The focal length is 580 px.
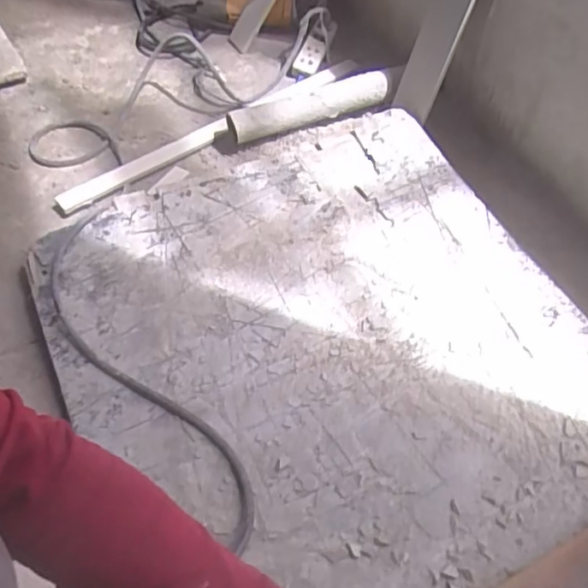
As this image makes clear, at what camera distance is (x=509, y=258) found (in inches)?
30.01

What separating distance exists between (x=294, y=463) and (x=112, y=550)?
27.8 cm

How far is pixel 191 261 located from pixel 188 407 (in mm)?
198

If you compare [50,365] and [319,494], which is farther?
[50,365]

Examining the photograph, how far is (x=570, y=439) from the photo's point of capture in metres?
0.63

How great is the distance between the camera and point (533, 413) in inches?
25.41

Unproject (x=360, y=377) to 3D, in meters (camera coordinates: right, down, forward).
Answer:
(0.077, 0.095, 0.672)

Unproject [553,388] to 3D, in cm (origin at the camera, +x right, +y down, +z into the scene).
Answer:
(29.3, 10.6, 66.1)

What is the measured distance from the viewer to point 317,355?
68.8 centimetres

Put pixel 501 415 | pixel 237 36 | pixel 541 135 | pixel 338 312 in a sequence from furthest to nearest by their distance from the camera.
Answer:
pixel 237 36
pixel 541 135
pixel 338 312
pixel 501 415

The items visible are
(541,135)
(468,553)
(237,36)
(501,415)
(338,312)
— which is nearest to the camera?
(468,553)

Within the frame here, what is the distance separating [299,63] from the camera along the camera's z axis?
1.00 metres

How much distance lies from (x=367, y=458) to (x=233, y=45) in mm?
781

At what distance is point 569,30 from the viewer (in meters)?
0.72

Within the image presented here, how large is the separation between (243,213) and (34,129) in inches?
15.21

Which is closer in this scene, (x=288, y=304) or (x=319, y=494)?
(x=319, y=494)

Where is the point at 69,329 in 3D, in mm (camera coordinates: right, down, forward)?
(-262, 41, 681)

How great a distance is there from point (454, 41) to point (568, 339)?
1.406ft

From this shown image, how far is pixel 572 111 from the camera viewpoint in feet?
2.49

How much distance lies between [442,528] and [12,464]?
1.383 ft

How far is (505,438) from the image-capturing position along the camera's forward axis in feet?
2.08

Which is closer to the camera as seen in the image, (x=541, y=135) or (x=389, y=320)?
(x=389, y=320)

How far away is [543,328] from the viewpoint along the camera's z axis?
707 millimetres
